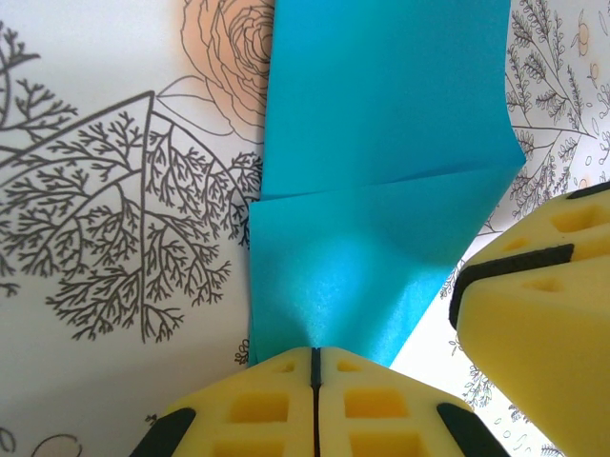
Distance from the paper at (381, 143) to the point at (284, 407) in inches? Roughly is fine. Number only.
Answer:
3
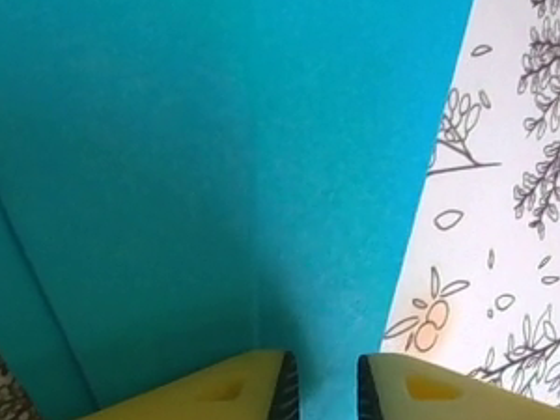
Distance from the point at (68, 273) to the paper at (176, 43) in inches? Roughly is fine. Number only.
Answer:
1
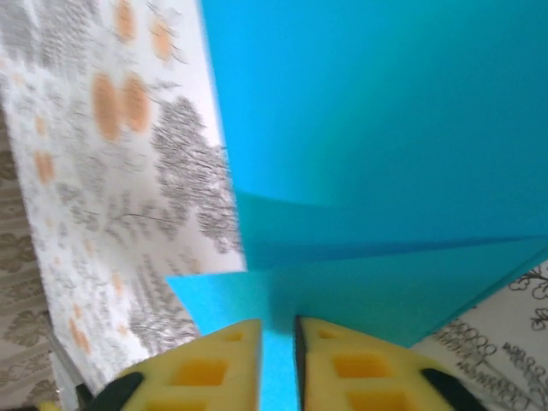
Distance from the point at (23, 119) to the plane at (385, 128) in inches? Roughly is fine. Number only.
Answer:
17
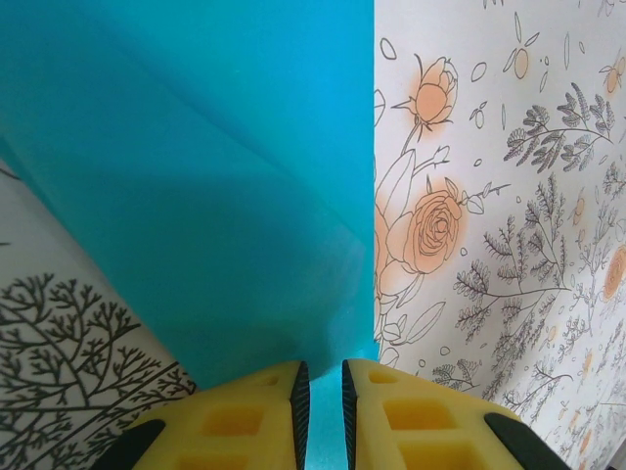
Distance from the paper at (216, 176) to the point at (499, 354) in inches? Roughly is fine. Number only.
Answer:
6
